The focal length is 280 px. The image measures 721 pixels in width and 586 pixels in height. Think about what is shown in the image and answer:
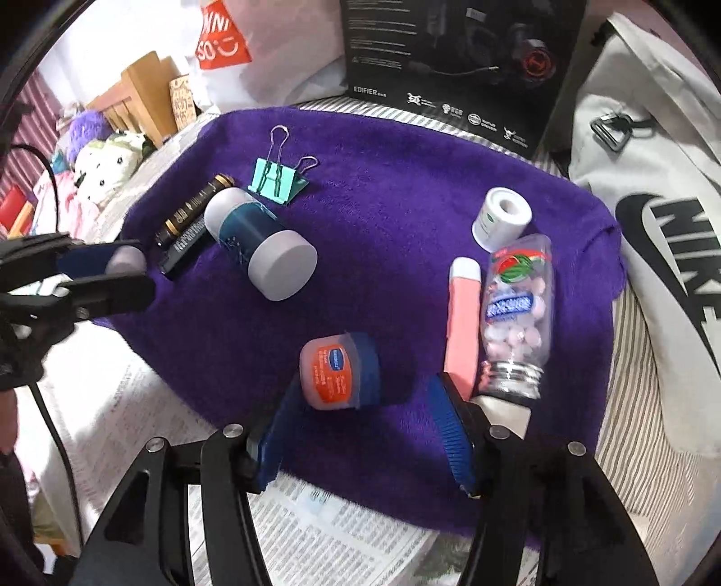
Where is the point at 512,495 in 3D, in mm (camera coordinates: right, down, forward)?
(36, 46, 49)

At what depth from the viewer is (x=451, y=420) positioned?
3.51 inches

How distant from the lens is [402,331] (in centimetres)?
14.1

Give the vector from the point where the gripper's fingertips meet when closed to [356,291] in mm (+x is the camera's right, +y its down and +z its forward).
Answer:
(-7, -45, 22)

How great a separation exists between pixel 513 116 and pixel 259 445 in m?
0.282

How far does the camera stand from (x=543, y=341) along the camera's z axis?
0.102 m

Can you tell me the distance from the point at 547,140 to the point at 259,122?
27.4cm

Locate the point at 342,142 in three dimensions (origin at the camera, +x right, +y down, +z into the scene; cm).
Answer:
(-1.8, -12.6, 18.4)

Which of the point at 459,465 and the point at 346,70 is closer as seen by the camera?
the point at 459,465

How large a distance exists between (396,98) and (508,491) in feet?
1.021

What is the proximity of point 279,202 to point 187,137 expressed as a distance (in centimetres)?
24.6

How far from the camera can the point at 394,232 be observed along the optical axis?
0.165 metres

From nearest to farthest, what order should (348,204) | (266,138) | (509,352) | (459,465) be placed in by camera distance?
(459,465) → (509,352) → (348,204) → (266,138)

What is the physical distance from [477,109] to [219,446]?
0.951ft

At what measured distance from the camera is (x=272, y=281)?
0.422 feet

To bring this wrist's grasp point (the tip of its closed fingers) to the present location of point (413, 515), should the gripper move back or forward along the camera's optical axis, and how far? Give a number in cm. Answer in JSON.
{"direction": "back", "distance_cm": 3.1}

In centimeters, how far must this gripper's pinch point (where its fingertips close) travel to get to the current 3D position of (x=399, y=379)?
1.5

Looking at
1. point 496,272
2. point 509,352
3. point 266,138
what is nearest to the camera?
point 509,352

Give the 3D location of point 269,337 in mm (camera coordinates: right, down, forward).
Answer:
(-53, 17, 143)

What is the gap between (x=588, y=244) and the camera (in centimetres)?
12.9

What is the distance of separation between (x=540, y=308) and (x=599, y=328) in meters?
0.047

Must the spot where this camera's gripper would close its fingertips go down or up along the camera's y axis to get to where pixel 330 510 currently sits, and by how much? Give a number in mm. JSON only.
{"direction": "down", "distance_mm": 65}

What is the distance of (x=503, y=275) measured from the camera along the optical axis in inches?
4.97

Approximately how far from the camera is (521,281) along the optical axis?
0.375ft

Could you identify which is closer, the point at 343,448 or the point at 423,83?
the point at 343,448

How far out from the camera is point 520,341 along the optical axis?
10.6cm

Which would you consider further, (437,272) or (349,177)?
(349,177)
